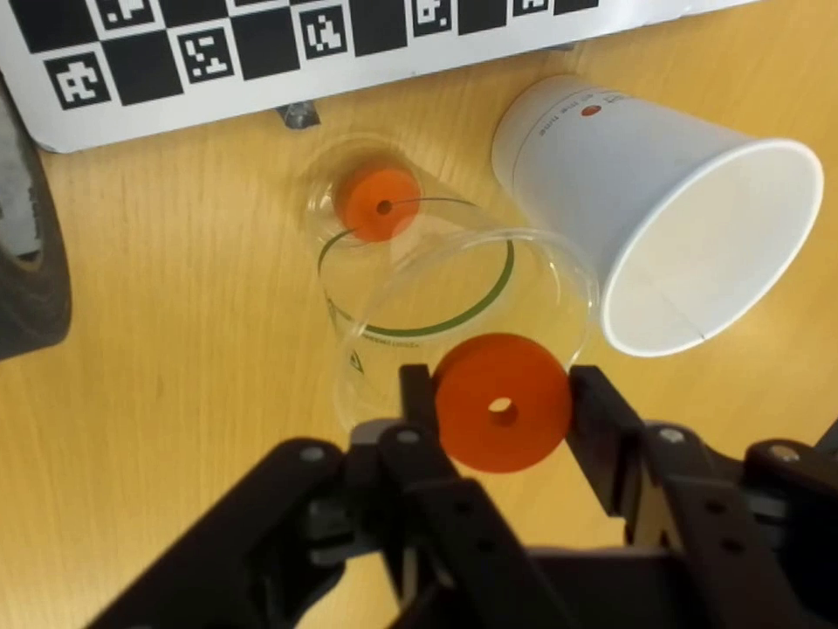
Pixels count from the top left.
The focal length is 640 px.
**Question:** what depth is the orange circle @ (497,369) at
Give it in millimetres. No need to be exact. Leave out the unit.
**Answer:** 159

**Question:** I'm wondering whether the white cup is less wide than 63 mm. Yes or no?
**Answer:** no

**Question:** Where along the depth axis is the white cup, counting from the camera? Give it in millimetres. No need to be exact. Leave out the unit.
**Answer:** 199

